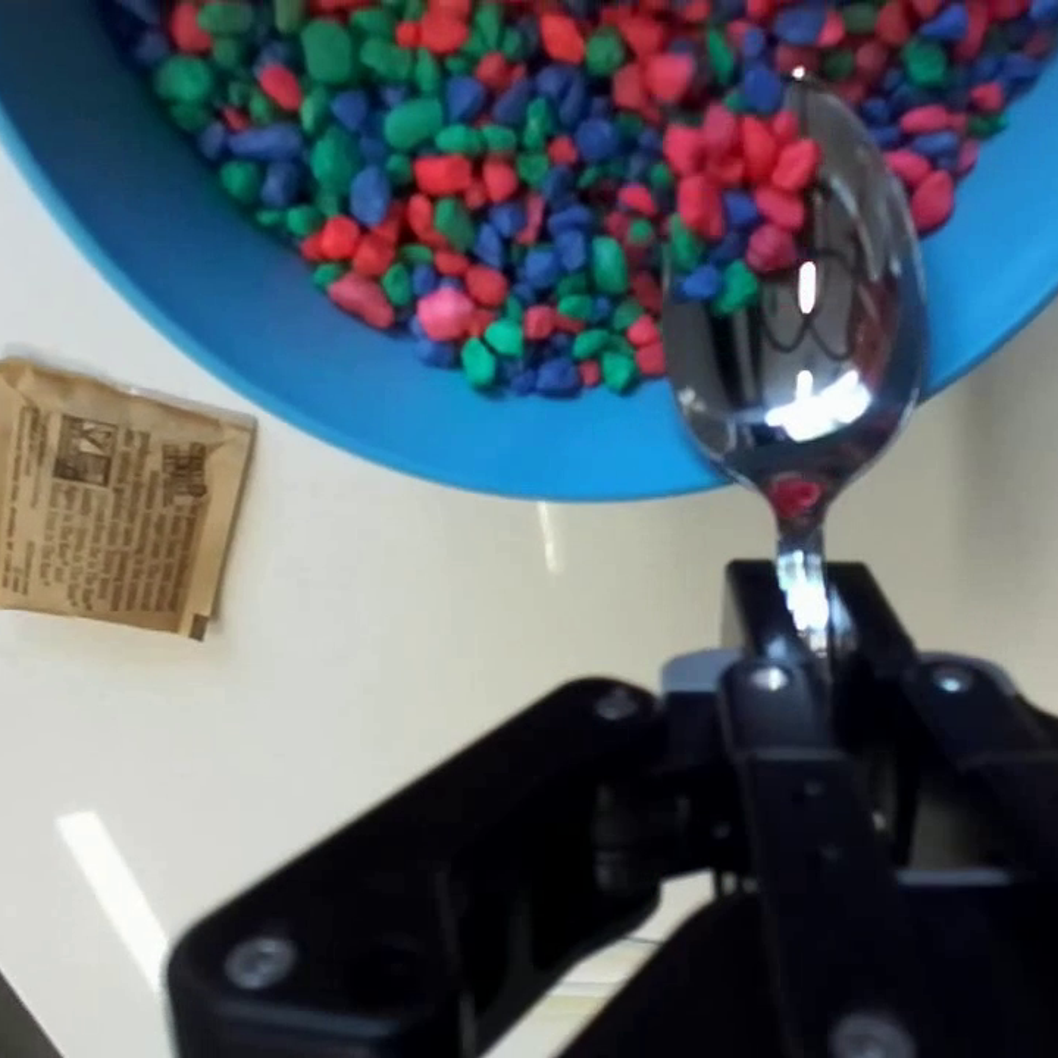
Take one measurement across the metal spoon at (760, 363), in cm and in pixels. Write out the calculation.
True size ~ 4.0 cm
Endpoints: (665, 333), (910, 410)
Apparent size = sqrt((910 - 665)**2 + (410 - 333)**2) = 257 px
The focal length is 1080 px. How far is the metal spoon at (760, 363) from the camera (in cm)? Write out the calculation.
Depth = focal length * true size / apparent size = 1080 * 4.0 / 257 = 16.8 cm
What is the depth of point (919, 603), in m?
0.299
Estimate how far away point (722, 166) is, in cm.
17.3
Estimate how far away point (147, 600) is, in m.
0.244
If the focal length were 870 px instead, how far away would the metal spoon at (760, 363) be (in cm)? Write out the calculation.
Depth = focal length * true size / apparent size = 870 * 4.0 / 257 = 13.5 cm
